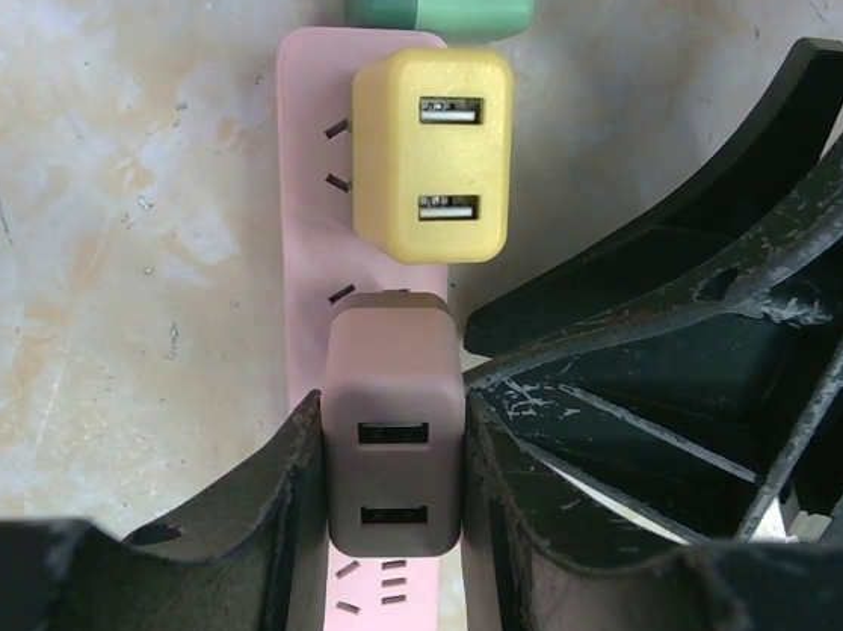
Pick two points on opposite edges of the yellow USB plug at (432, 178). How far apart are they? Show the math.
Actual span ≈ 3.9 cm
Endpoints: (432, 49), (432, 263)
Span in pixels = 263 - 49 = 214 px
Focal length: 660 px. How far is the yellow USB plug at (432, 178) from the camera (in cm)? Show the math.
Depth = focal length × actual span / span in pixels = 660 × 3.9 / 214 = 12.0 cm
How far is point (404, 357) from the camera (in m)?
0.119
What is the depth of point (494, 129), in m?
0.124
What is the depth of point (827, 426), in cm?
13.8
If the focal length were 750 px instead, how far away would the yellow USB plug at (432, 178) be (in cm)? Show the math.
Depth = focal length × actual span / span in pixels = 750 × 3.9 / 214 = 13.7 cm
